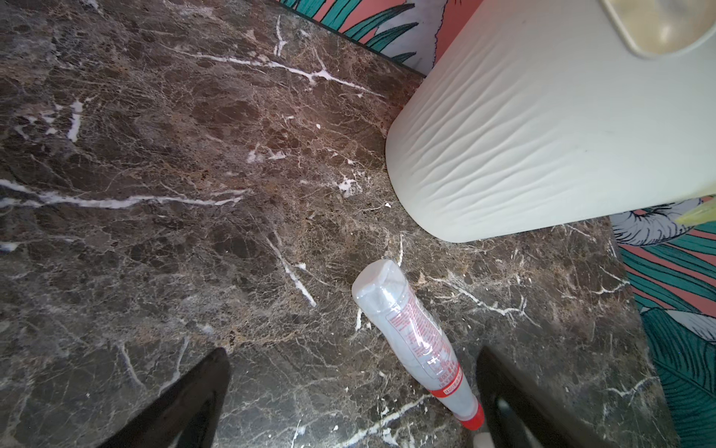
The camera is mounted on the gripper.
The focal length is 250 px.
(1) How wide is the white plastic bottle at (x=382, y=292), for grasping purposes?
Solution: 5 cm.
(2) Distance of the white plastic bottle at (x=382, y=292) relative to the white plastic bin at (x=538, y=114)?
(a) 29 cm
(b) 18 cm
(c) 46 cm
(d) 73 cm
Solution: b
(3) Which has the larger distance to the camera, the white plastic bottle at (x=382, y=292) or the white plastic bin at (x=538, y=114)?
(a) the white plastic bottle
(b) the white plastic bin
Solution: a
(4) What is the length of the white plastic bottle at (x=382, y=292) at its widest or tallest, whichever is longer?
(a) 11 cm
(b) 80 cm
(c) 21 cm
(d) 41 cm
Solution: c
